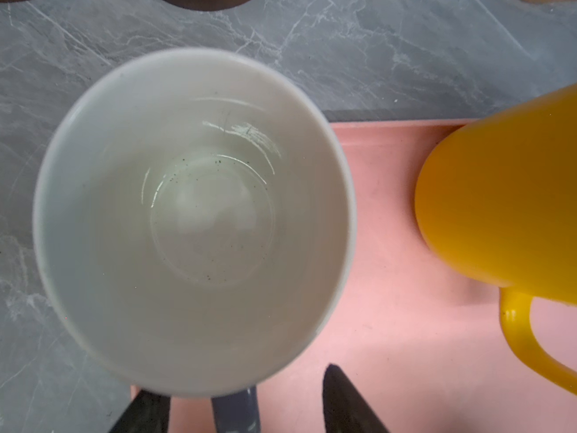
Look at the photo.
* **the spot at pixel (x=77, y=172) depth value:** 7.6 cm
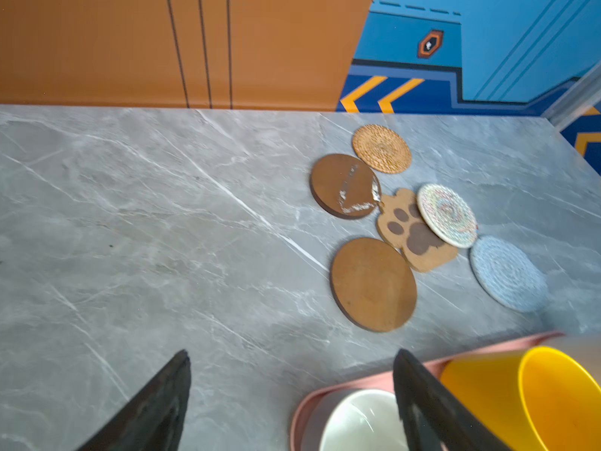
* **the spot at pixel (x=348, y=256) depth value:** 32.0 cm
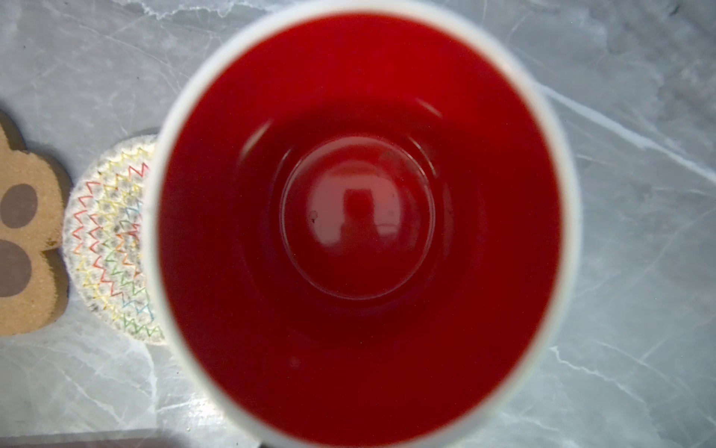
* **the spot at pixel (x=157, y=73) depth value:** 13.6 cm
